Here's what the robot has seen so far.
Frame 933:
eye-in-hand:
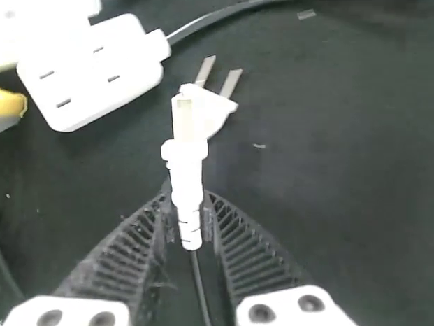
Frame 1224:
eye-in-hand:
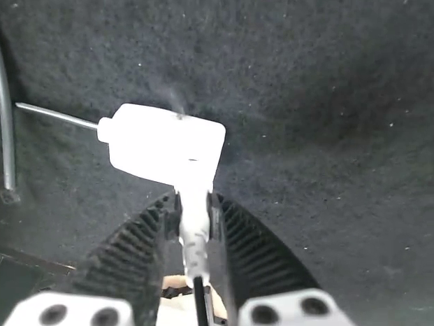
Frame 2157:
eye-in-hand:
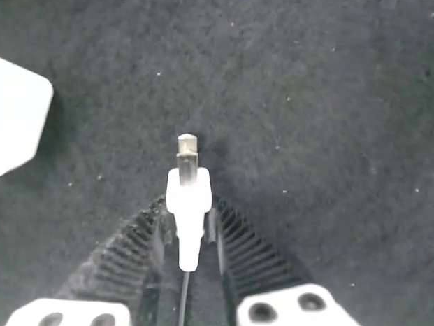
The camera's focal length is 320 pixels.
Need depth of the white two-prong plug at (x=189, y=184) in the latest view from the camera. ~10.5 centimetres.
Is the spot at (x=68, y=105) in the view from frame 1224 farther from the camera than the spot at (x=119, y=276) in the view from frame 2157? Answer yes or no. Yes.
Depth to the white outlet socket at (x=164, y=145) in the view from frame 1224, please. ~14.0 centimetres.
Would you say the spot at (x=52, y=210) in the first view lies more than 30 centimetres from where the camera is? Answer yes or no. No.
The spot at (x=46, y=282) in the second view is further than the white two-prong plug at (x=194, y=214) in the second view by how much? ~14.0 centimetres.
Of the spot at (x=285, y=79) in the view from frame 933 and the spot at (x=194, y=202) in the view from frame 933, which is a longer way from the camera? The spot at (x=285, y=79) in the view from frame 933.
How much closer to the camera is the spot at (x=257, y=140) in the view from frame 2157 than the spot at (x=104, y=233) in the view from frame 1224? 10.4 centimetres.
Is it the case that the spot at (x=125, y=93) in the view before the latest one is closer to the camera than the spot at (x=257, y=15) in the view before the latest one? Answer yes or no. No.
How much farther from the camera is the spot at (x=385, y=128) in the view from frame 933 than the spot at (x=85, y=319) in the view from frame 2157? 9.2 centimetres.
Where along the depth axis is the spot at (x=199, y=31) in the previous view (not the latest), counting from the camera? ~11.7 centimetres.
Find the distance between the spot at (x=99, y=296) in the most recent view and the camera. ~7.8 centimetres.
